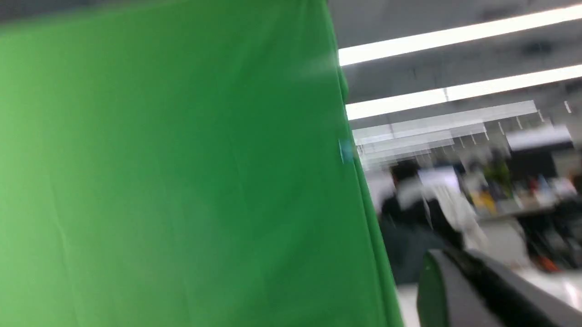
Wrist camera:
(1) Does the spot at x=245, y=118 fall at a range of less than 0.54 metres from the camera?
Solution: no
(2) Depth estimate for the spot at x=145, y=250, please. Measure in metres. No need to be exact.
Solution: Its depth is about 0.68 metres.
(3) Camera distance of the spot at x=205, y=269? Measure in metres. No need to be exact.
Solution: About 0.66 metres from the camera.
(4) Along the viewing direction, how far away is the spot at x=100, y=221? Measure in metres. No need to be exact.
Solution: Somewhere near 0.70 metres.
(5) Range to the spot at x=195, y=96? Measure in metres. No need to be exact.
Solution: Its depth is about 0.71 metres.
